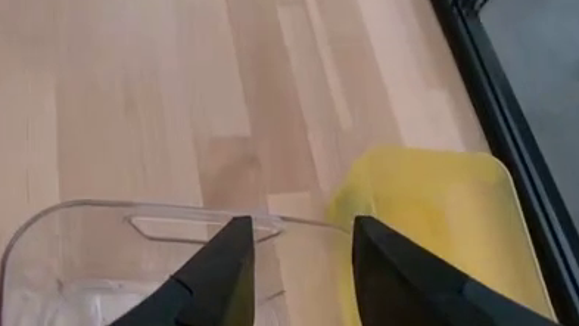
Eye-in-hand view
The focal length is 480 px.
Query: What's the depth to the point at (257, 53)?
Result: About 16.0 in
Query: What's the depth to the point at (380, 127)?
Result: About 16.8 in
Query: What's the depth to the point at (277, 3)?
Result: About 17.4 in
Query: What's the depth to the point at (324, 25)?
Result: About 17.9 in
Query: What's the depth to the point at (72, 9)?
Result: About 13.9 in
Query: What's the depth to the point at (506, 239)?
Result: About 14.4 in
